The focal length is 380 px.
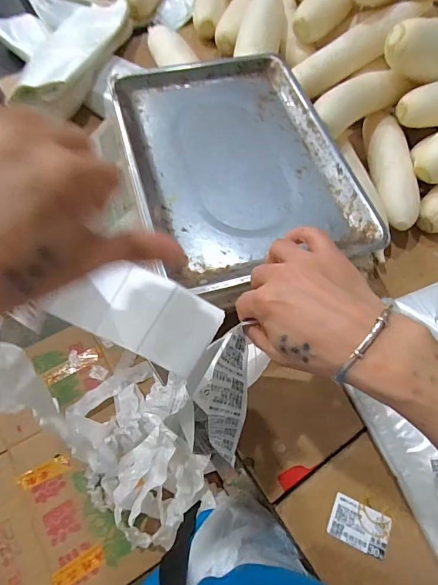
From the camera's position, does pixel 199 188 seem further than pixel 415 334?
Yes

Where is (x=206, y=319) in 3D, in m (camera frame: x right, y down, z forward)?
(-0.009, 0.020, 0.284)

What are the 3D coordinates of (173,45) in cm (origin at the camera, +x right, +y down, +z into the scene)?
(-7.6, -41.3, 63.7)

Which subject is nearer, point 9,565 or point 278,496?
point 278,496

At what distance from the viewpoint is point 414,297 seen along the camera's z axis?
0.49 meters

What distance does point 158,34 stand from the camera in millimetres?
648

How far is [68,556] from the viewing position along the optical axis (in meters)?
1.04

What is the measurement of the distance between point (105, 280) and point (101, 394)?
100.1cm

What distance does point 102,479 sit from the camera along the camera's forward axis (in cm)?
110.5

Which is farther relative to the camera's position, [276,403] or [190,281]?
[276,403]

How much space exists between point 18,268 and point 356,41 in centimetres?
65.2

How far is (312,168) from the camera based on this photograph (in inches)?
18.03

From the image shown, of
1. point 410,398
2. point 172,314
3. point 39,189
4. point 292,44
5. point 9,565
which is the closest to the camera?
point 39,189

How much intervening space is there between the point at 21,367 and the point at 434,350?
0.40m

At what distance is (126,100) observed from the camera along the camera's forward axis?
1.584 ft

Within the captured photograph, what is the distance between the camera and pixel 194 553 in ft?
1.32

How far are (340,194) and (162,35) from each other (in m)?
0.45

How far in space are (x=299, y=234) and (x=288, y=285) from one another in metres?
0.06

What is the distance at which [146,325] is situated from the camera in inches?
10.83

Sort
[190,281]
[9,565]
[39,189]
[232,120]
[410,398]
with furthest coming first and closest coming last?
[9,565]
[232,120]
[190,281]
[410,398]
[39,189]

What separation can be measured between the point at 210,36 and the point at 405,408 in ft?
2.43

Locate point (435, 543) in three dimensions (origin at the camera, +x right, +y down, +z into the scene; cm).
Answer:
(21.0, 24.4, 37.0)

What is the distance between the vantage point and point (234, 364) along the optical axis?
12.29 inches
